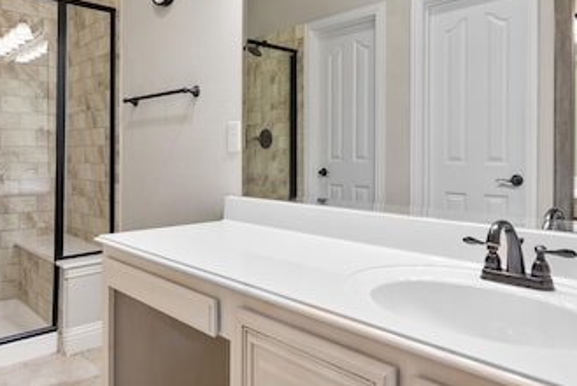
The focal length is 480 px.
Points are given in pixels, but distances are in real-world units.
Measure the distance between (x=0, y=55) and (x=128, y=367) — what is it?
2004 millimetres

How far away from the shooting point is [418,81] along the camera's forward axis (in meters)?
1.36

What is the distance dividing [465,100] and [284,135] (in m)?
0.70

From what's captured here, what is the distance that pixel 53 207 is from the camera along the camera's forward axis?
8.82ft

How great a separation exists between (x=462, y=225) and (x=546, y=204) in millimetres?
197

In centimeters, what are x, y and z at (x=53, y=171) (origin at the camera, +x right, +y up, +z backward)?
(-131, 13, -269)

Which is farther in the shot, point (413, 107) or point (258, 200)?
point (258, 200)

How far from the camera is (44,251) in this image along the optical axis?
2.76 m

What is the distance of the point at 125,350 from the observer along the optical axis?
5.21 ft

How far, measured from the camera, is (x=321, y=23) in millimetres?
1597

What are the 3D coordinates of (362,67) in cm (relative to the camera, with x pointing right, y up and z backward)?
(23, 40, -149)

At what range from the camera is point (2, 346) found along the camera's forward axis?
2.44m

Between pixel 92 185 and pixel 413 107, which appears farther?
pixel 92 185

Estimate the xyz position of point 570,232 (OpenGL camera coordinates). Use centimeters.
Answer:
(63, -8, -110)

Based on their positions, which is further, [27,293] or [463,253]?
[27,293]

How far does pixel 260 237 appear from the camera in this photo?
1.57 m

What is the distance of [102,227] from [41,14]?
48.7 inches

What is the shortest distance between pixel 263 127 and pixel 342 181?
0.42 meters

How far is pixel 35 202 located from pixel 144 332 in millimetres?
1512

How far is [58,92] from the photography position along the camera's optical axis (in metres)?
2.65

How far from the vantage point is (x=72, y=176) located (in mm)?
2751

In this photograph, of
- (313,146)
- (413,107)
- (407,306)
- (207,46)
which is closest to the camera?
(407,306)

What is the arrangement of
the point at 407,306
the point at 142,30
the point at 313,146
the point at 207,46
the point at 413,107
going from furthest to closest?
the point at 142,30 > the point at 207,46 > the point at 313,146 > the point at 413,107 > the point at 407,306
